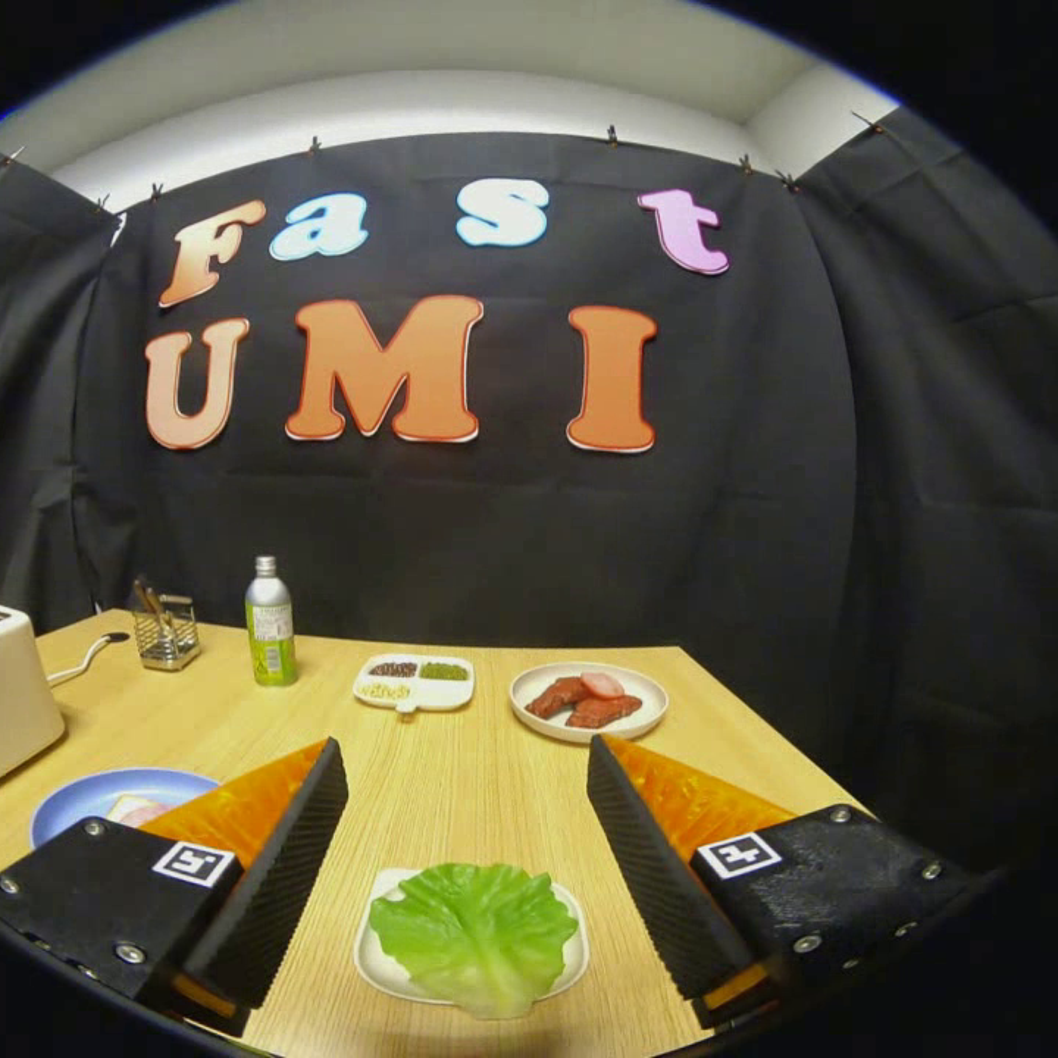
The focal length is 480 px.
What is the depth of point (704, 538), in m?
0.810
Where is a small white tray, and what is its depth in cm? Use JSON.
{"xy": [397, 692], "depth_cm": 60.4}
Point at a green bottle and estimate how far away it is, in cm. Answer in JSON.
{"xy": [266, 600], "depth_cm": 59.6}
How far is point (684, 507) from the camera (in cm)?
80.2
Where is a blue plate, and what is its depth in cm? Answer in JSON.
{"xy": [175, 788], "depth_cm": 32.7}
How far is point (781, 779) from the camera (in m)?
0.368
